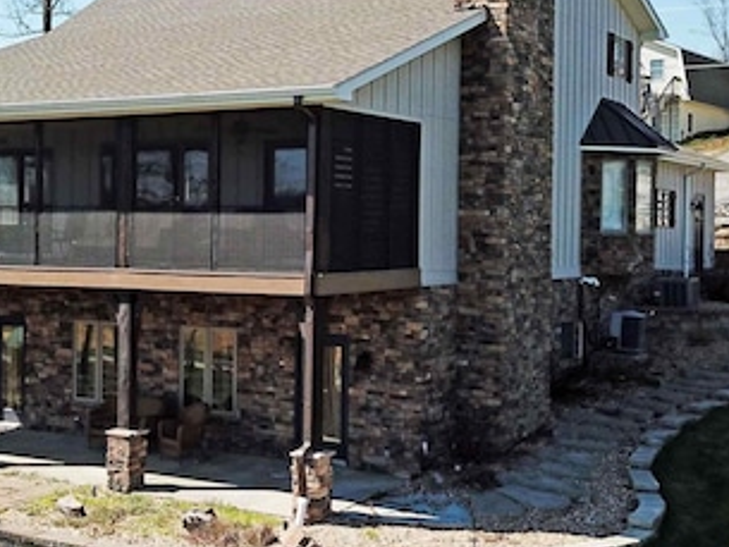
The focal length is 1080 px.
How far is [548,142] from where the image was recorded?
15715 millimetres

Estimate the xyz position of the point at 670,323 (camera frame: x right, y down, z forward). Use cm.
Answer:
(528, 87, 1937)

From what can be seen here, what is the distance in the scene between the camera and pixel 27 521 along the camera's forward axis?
1142cm

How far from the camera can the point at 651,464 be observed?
540 inches

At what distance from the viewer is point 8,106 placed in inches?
505

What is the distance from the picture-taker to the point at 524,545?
11062 mm

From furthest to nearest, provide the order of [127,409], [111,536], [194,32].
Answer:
[194,32] > [127,409] > [111,536]

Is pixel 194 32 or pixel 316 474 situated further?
pixel 194 32

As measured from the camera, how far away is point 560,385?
16953mm

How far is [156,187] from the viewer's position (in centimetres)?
1413

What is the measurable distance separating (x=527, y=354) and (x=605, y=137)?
450 cm

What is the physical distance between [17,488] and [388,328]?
4.95 meters

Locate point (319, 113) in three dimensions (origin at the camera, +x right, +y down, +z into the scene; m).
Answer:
(-0.50, -1.74, 11.65)

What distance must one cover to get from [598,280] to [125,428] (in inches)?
332

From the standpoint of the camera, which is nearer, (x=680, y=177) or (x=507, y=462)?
(x=507, y=462)

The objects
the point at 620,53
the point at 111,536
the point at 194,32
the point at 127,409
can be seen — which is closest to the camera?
the point at 111,536

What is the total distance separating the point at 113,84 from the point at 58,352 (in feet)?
15.2

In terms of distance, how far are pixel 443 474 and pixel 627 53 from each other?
990 centimetres

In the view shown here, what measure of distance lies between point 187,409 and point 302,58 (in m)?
5.02

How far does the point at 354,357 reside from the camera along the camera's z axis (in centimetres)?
1373

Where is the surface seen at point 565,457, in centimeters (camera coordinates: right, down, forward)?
(257, 238, 1431)

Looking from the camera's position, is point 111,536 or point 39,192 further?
point 39,192

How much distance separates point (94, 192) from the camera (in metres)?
14.9
